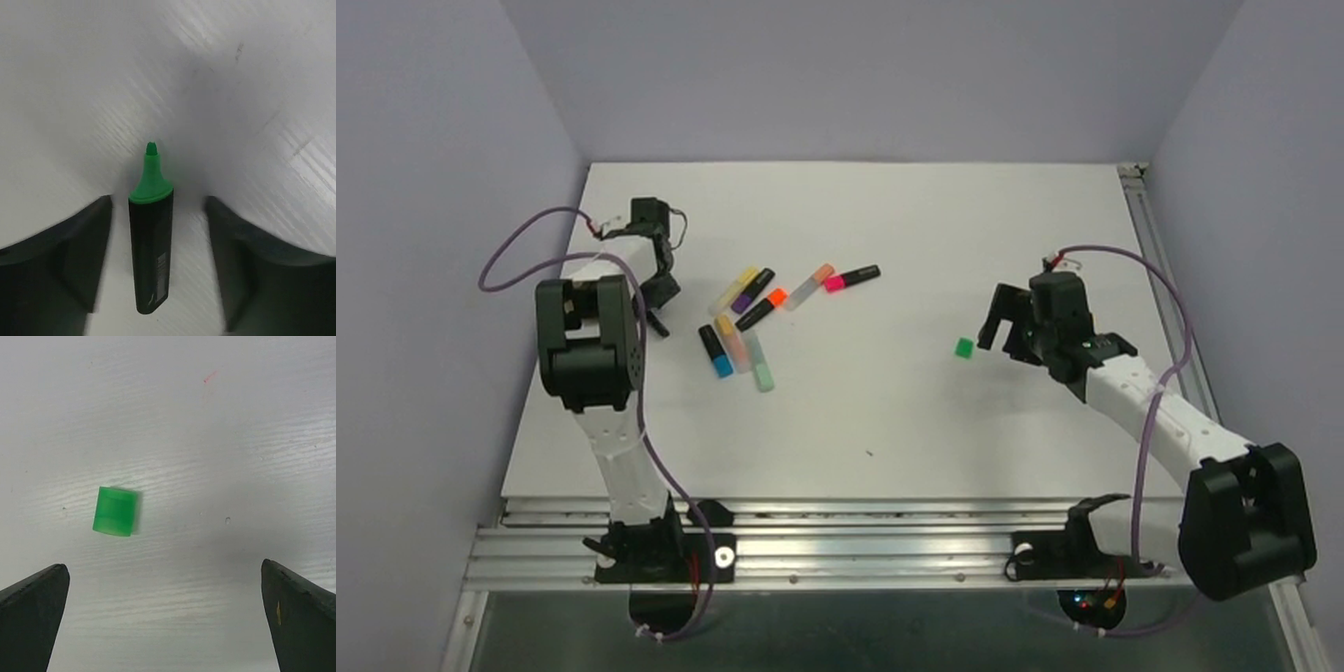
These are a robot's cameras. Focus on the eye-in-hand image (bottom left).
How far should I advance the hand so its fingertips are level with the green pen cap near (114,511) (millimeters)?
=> about 70 millimeters
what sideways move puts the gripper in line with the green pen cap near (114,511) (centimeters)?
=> left: 3.5 centimeters
